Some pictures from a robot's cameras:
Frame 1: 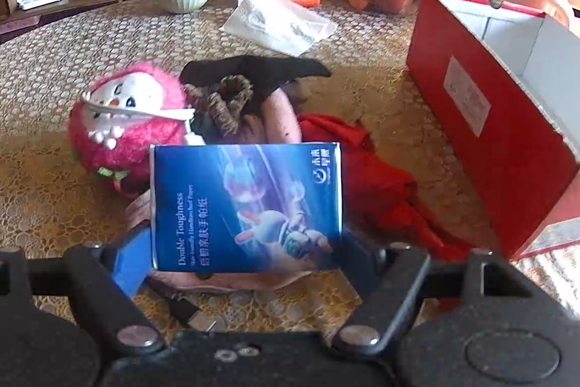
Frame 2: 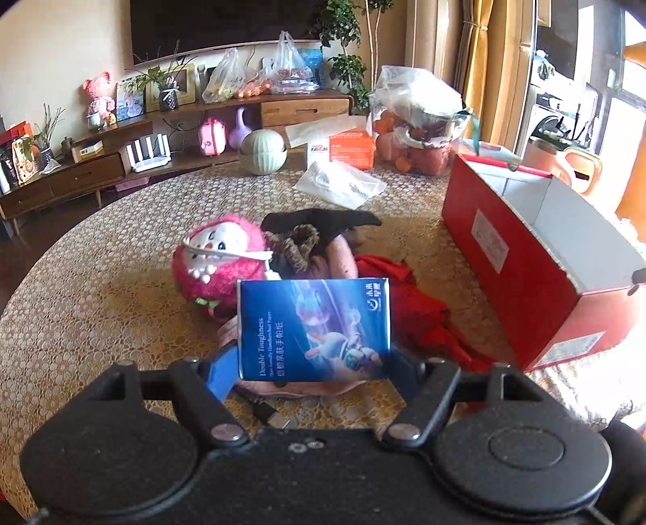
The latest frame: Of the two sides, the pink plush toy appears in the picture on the left.
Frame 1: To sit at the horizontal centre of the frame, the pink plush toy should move right.
